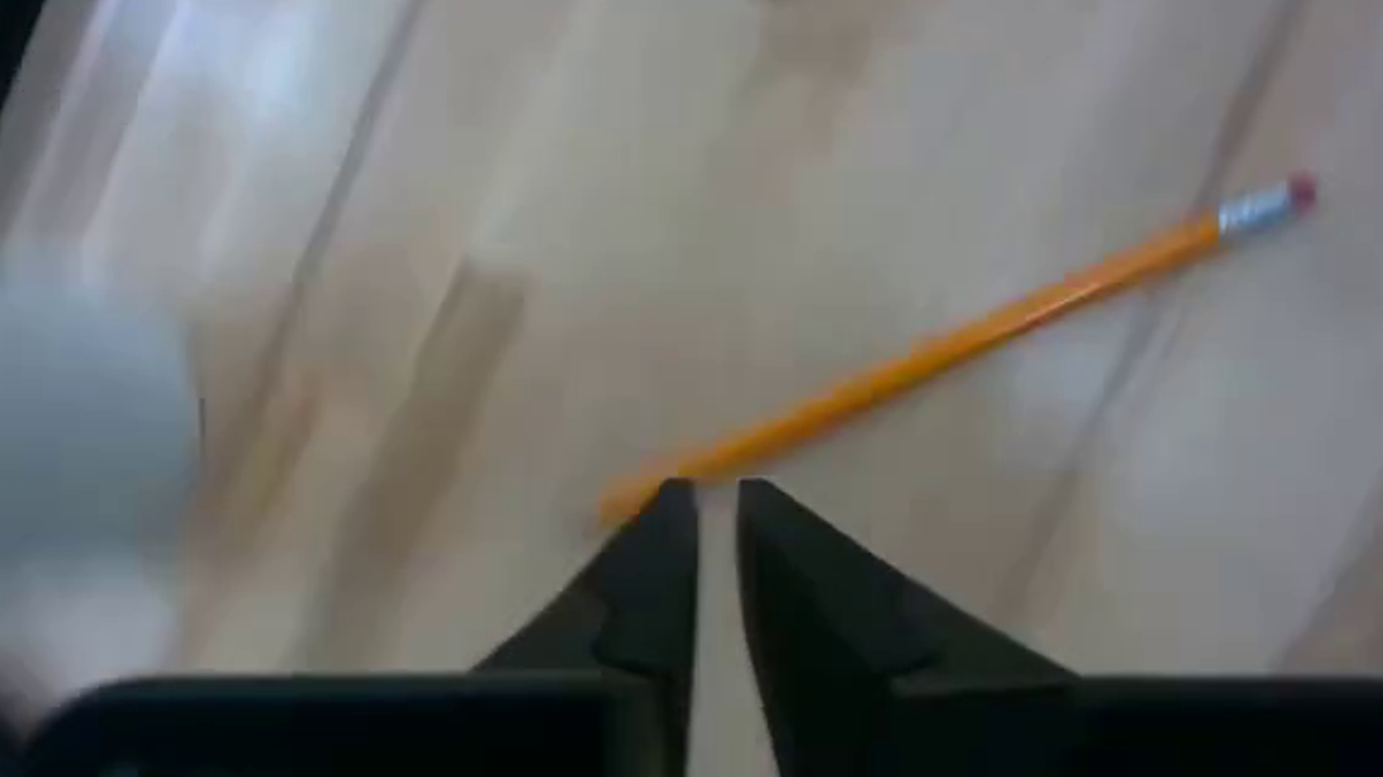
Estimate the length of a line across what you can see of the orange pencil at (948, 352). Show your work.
Physical size ≈ 18.9 cm
Edge pixels: (601, 513), (1313, 183)
Apparent size = √((1313 − 601)² + (513 − 183)²) = 785 px
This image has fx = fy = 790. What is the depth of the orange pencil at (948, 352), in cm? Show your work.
Depth = focal length × physical size ÷ apparent size = 790 × 18.9 ÷ 785 = 19.0 cm
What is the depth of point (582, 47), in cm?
22.0
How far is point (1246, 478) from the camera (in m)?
0.180
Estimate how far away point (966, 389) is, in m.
0.194
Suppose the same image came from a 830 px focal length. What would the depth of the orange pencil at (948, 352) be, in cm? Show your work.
Depth = focal length × physical size ÷ apparent size = 830 × 18.9 ÷ 785 = 20.0 cm
